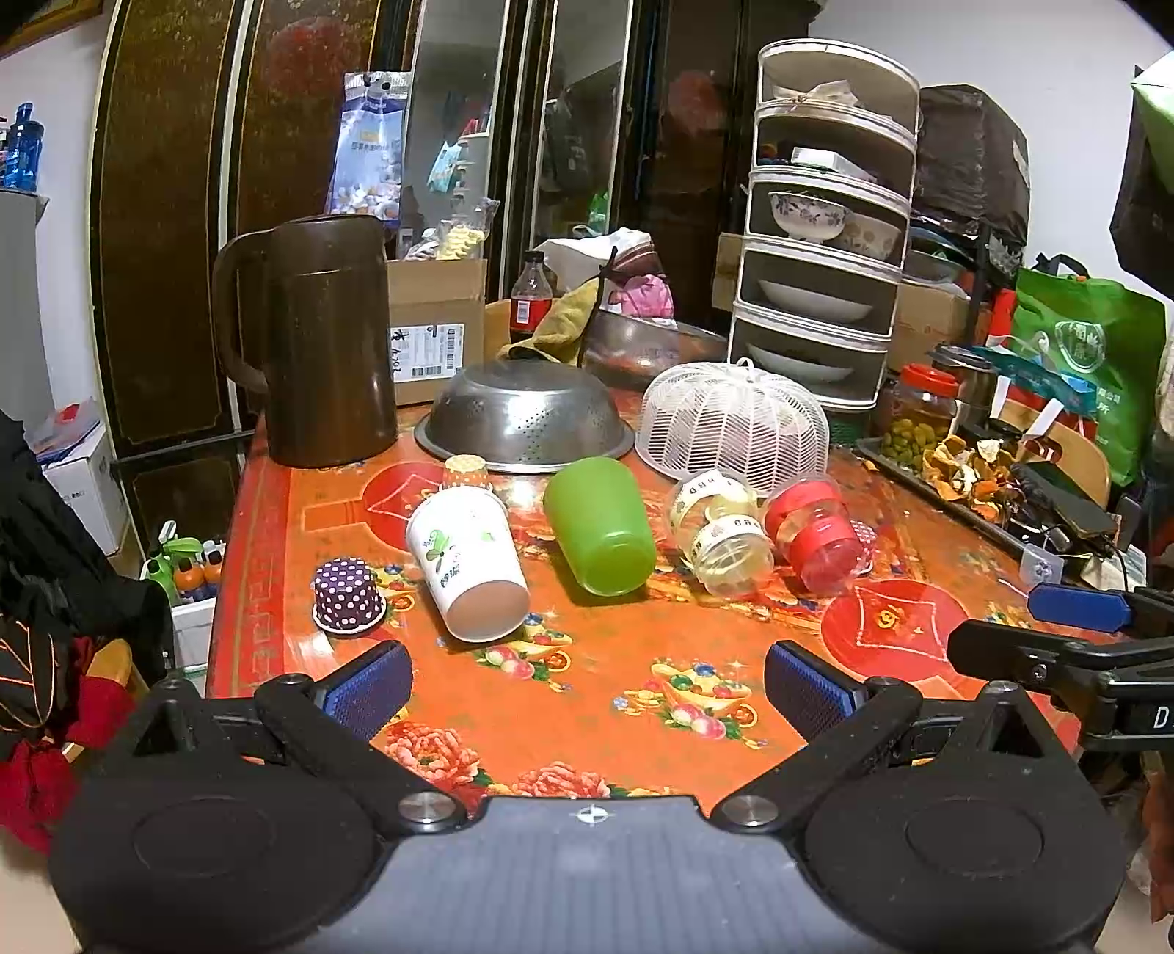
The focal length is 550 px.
**Would nudging the upturned steel colander leftward in the camera's view give it more room from the brown jug?**
no

**Sweeping your gaze up the frame from its lower edge, which would you notice first, the brown jug or the green plastic cup at pixel 599,534?**
the green plastic cup

**If a lidar swept both from the same distance, which of the brown jug or the green plastic cup at pixel 599,534 would it hit with fewer beams?**
the green plastic cup

**Which side of the brown jug, left or right as the camera sees it, would you poke so that it slides closer to the green plastic cup at pixel 599,534?**
left

**Someone says the upturned steel colander is farther from the camera than the white paper cup at pixel 467,562. Are they right?**
yes

**Would the centre of the photo get closer to the tiered dish rack at pixel 830,243 if the tiered dish rack at pixel 830,243 were nudged slightly leftward?**
yes

